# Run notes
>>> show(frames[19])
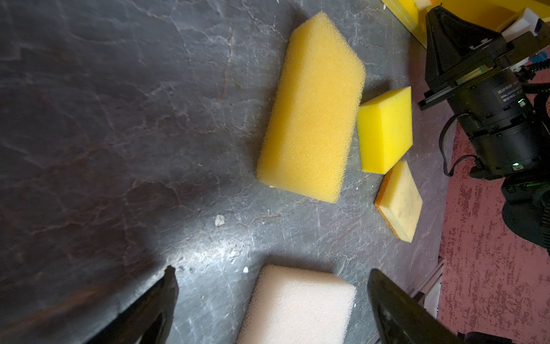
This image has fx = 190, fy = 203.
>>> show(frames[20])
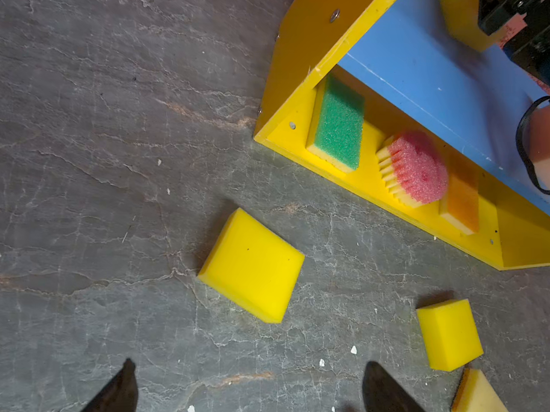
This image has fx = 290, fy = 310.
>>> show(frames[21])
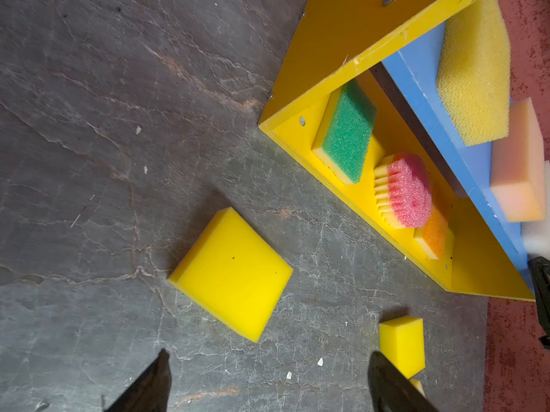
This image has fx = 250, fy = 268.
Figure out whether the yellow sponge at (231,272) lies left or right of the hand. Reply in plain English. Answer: Should be left.
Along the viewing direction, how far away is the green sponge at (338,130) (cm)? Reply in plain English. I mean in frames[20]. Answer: It's about 37.0cm away.
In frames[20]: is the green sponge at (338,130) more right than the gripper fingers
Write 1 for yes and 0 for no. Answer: 1
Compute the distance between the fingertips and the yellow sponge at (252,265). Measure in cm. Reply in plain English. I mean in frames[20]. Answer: Looks like 17.7cm.
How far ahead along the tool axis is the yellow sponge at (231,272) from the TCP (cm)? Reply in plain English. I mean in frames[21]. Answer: Approximately 10.4cm.
